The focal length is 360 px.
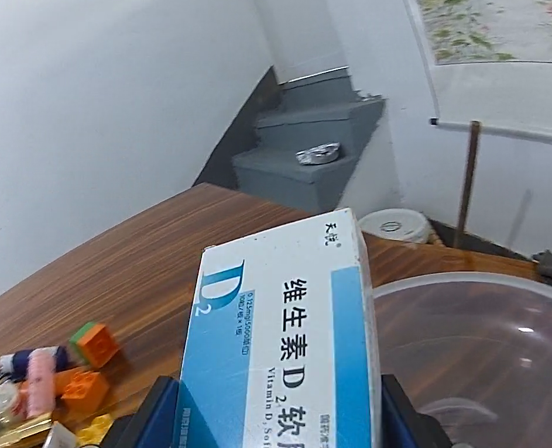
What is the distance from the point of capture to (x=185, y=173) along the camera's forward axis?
78.78 inches

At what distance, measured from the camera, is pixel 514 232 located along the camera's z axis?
1.044 m

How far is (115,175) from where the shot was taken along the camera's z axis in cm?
180.7

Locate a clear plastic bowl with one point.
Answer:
[545,358]

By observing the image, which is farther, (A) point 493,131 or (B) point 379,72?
(B) point 379,72

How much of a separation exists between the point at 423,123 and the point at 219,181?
123.8 centimetres

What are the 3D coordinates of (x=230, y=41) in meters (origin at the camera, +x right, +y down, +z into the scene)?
(-0.262, -1.101, 1.939)

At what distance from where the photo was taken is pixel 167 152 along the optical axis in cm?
192.3

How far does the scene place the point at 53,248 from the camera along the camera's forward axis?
170.2 cm

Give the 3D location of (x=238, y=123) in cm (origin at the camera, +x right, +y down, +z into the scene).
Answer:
(-21.9, -60.7, 208.7)

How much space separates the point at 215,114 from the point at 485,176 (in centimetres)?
147.3

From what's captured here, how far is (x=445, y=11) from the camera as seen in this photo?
0.919m

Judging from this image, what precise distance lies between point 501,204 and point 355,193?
1.960ft

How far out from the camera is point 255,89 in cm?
209.2

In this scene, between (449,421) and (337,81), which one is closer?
(449,421)

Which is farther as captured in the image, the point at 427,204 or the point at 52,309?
the point at 427,204

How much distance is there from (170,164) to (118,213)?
39.3cm

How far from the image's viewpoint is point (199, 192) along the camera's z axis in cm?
84.7
